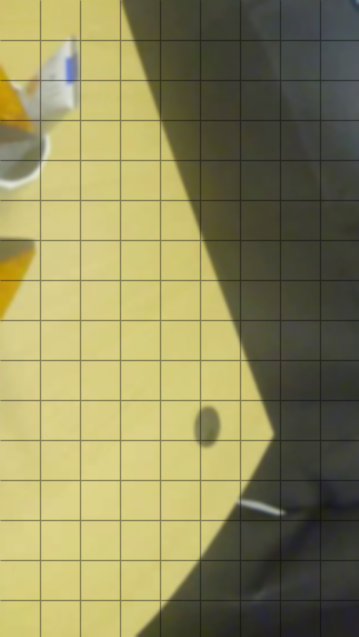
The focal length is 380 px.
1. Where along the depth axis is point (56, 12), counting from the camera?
31 centimetres
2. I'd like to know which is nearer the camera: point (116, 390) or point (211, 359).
point (116, 390)
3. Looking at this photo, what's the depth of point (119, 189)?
40 centimetres
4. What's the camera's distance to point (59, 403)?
32 centimetres
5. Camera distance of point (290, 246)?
49 centimetres
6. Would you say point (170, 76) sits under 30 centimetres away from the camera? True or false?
false
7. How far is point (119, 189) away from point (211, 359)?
26 centimetres
